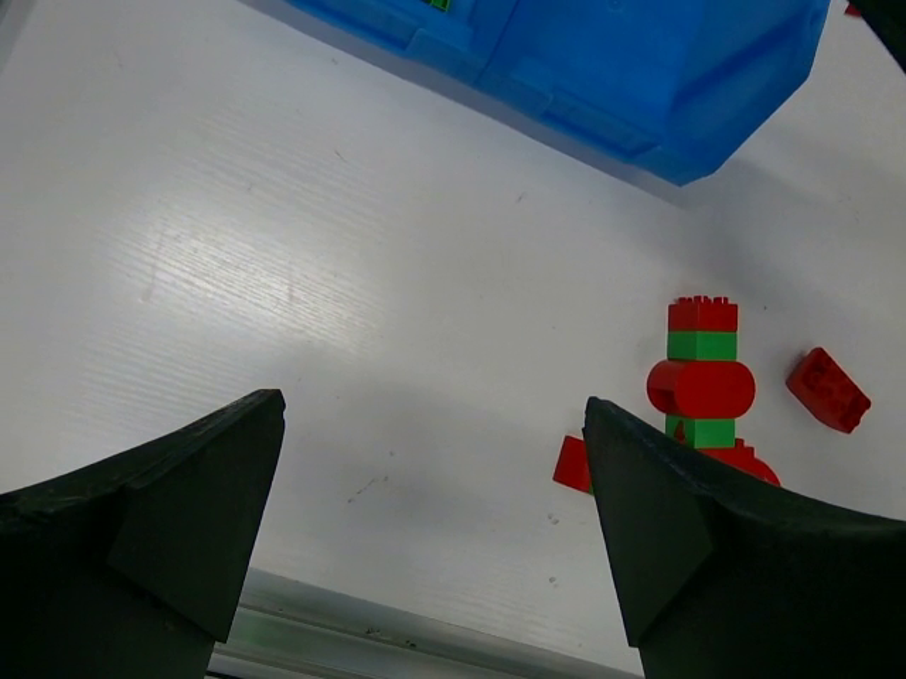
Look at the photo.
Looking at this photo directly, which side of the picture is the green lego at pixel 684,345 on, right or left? right
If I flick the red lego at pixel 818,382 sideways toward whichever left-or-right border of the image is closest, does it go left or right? right
